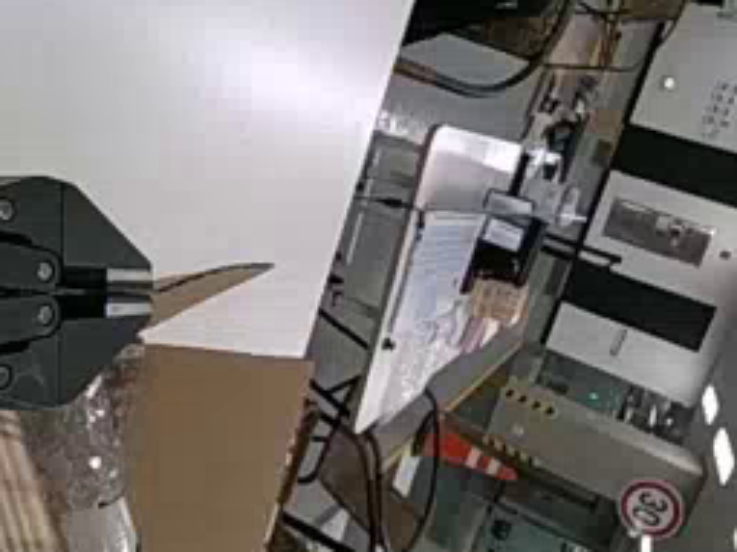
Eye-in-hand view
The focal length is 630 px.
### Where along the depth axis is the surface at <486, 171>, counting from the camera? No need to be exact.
1.4 metres

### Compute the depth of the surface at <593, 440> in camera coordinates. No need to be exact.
7.7 metres

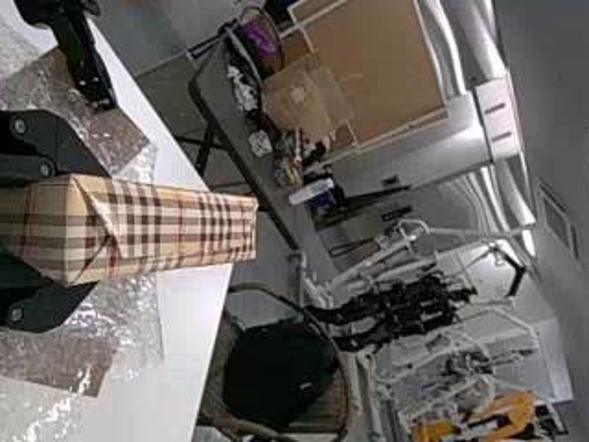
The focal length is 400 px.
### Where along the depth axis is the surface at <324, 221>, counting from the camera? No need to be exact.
4.9 metres

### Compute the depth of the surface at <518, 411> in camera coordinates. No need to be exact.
5.3 metres

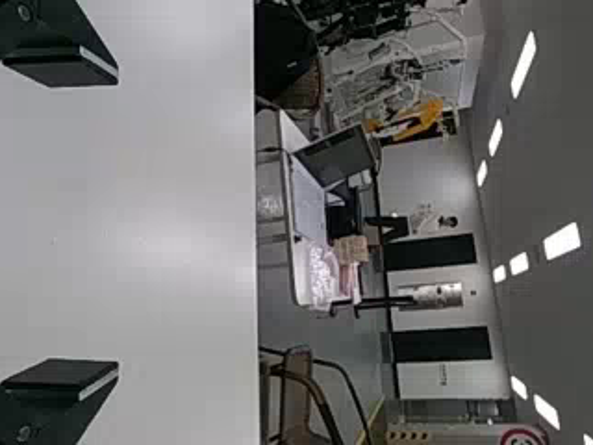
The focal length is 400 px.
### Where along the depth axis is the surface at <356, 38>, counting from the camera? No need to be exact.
3.3 metres

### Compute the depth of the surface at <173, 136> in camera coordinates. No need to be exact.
0.5 metres

